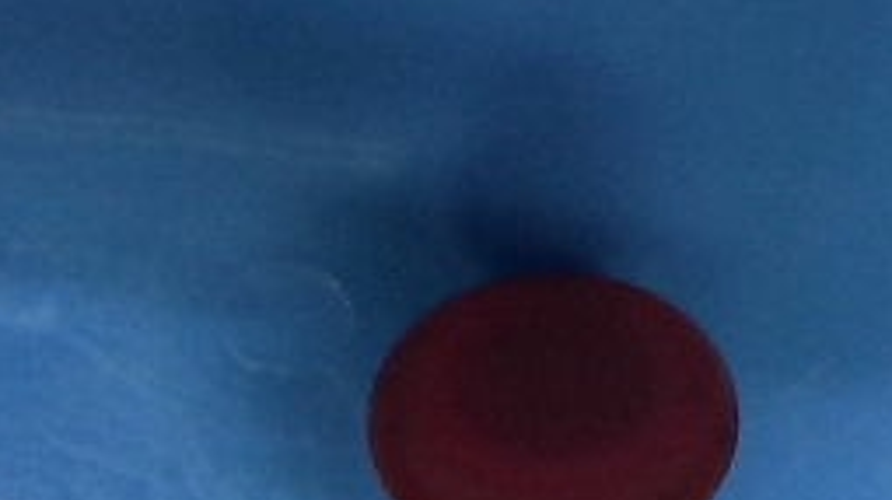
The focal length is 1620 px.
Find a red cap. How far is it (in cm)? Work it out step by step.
Pixel: (554, 417)
Opposite edges: (372, 419), (736, 419)
Apparent span = 736 − 372 = 364 px
Real span ≈ 3.8 cm
Depth = focal length × real span / apparent span = 1620 × 3.8 / 364 = 16.9 cm
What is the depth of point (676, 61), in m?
0.173
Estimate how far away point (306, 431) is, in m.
0.198
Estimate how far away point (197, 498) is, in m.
0.202
